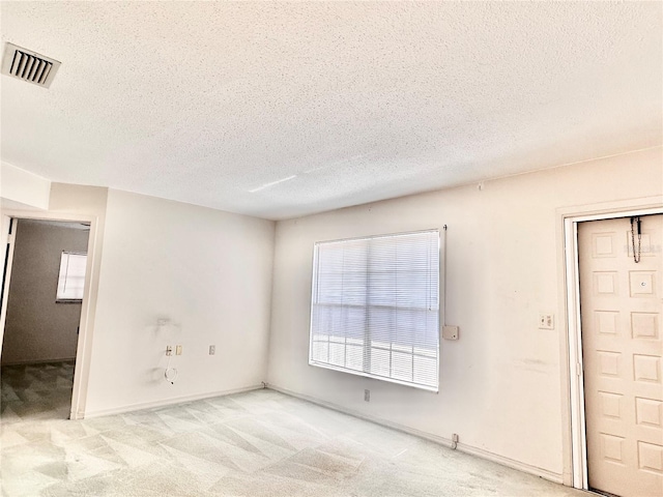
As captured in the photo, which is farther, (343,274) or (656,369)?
(343,274)

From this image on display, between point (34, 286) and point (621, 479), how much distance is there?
845 centimetres

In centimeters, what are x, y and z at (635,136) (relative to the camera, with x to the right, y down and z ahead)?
(201, -74, 257)

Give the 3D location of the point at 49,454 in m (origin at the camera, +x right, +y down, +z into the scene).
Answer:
(-2.28, 1.66, 3.14)

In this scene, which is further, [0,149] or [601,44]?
[0,149]

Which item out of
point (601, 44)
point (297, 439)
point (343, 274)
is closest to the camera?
point (601, 44)

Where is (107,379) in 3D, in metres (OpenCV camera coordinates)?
(-2.42, 1.41, 4.18)

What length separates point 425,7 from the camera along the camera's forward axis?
4.83 feet

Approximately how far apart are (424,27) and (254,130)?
139 centimetres

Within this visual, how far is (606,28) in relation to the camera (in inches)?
61.2

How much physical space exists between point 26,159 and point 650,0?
4.27 metres

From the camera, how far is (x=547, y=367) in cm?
306

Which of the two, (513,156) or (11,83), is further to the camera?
(513,156)

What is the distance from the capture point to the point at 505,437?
3.21m

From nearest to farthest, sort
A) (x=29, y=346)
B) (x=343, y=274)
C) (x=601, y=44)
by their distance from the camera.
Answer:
(x=601, y=44), (x=343, y=274), (x=29, y=346)

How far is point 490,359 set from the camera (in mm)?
3375

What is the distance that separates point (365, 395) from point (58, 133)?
12.2 feet

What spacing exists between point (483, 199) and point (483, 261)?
0.58 m

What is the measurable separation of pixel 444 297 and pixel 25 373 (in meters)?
6.30

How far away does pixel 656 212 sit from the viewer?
2.72m

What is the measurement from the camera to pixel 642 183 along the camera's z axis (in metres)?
2.76

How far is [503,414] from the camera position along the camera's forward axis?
3.24m

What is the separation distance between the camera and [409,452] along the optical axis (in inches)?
133
